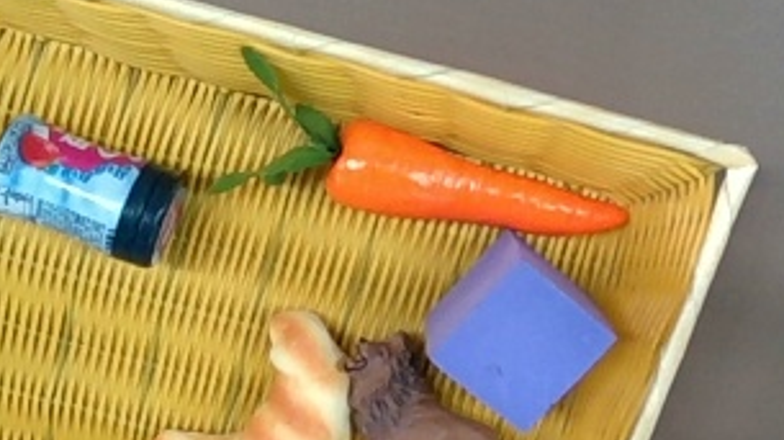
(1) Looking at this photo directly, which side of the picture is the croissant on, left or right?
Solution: Left
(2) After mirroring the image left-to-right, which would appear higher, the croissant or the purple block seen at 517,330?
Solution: The purple block
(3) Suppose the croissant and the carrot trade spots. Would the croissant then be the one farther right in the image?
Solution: Yes
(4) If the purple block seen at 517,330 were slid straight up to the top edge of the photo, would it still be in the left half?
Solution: No
